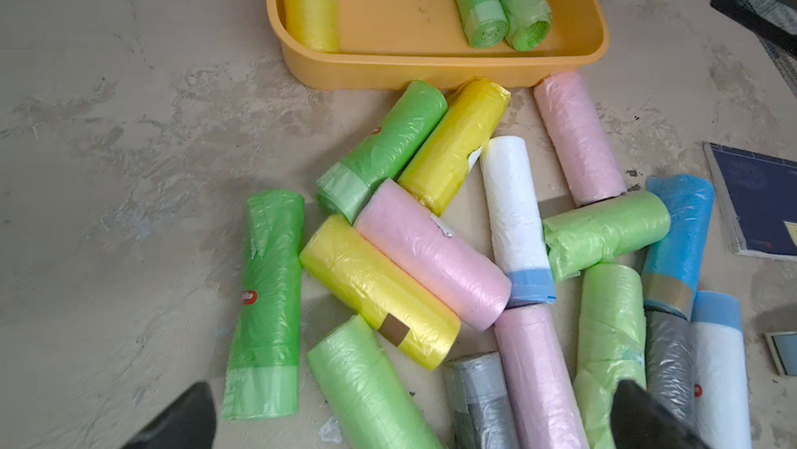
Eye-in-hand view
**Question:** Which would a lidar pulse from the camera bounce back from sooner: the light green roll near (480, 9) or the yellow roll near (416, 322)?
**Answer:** the yellow roll

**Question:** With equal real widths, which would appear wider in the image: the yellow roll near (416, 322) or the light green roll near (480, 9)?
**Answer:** the yellow roll

